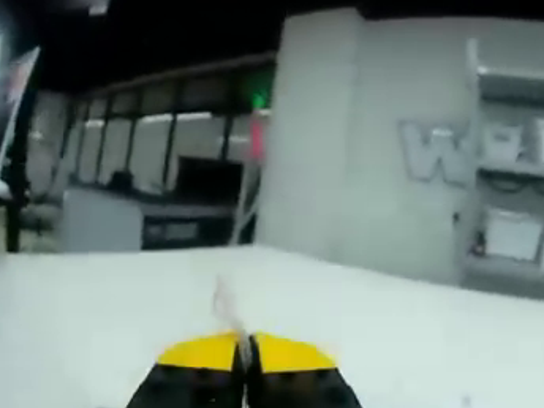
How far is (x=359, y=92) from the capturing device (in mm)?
2686

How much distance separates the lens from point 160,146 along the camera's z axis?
163.49 inches

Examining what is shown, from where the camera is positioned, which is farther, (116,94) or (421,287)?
(116,94)

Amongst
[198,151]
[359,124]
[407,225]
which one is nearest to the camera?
[407,225]

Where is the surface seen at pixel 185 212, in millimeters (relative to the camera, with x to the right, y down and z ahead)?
(-623, 68, 2388)

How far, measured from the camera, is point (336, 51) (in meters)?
2.58

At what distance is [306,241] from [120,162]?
3.17m

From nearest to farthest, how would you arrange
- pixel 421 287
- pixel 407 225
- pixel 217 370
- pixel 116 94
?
pixel 217 370, pixel 421 287, pixel 407 225, pixel 116 94

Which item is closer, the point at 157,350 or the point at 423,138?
the point at 157,350

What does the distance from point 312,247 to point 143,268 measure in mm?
2101

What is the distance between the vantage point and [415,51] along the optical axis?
96.63 inches

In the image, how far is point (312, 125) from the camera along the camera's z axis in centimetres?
266.3

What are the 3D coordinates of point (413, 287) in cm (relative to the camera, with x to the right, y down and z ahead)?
(37.1, 21.9, 80.5)

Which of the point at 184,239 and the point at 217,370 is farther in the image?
the point at 184,239

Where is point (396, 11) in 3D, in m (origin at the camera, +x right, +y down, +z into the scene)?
(1.153, -1.669, 2.490)

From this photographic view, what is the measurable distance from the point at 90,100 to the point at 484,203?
5.41 metres

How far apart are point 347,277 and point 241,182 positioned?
2.06m

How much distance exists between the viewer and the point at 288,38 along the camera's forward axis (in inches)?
109.52

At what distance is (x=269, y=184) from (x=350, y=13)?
166.6 cm

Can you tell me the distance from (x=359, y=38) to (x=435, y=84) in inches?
30.40

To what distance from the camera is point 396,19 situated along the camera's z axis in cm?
251.5

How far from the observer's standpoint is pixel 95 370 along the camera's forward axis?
0.854 ft

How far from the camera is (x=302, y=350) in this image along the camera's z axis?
0.10 meters
